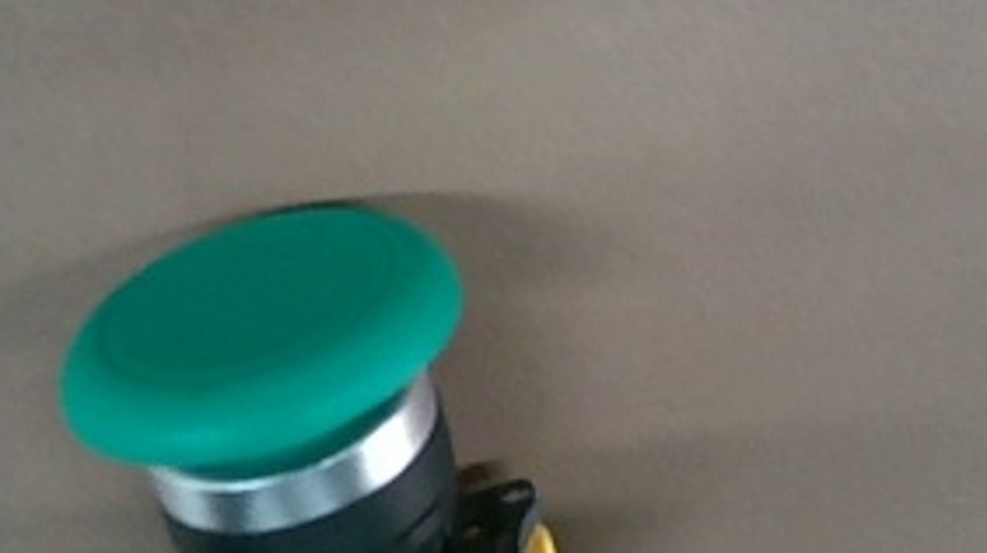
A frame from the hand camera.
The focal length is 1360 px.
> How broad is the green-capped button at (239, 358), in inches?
About 1.5 inches.
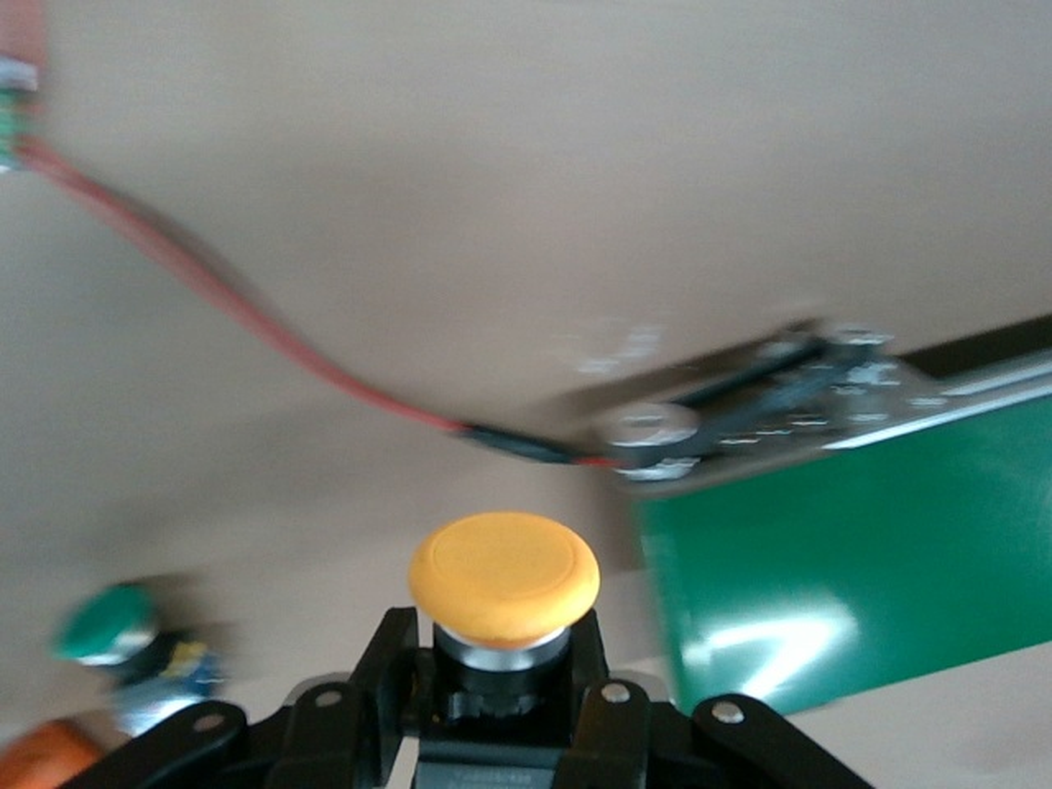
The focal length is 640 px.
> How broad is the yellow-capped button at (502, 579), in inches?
About 1.5 inches.
